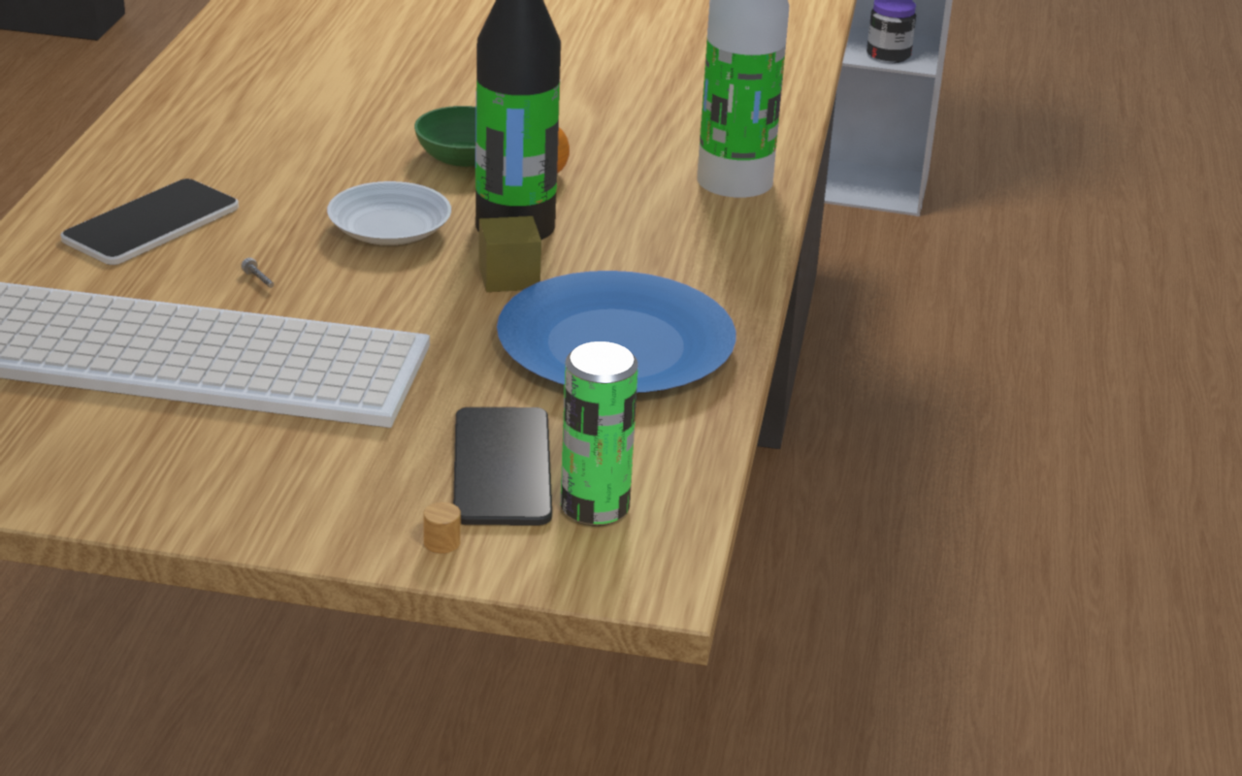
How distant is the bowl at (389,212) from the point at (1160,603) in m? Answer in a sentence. In the real scene, the point at (1160,603) and the bowl at (389,212) are separated by 1.29 m, point to point.
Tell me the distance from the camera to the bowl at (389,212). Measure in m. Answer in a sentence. In camera coordinates, the bowl at (389,212) has a depth of 1.95 m.
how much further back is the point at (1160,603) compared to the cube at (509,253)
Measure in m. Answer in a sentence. Relative to the cube at (509,253), the point at (1160,603) is further back by 0.90 m.
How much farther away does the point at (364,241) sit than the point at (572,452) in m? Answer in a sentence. Measured from the camera, the point at (364,241) sits behind the point at (572,452) by 0.37 m.
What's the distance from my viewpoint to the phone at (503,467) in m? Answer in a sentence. From the lens, the phone at (503,467) is about 1.59 m away.
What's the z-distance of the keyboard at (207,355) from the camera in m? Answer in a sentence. The image puts the keyboard at (207,355) at a depth of 1.70 m.
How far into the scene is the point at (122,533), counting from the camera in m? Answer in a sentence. Relative to the camera, the point at (122,533) sits at a depth of 1.51 m.
